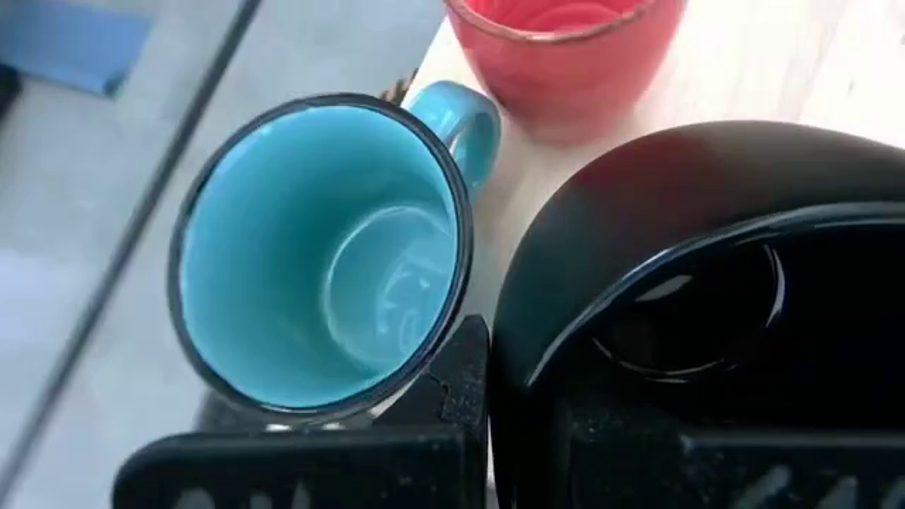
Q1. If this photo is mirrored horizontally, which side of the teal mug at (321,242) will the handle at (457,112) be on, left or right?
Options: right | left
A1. left

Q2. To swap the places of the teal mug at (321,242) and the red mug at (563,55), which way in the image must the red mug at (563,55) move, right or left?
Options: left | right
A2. left

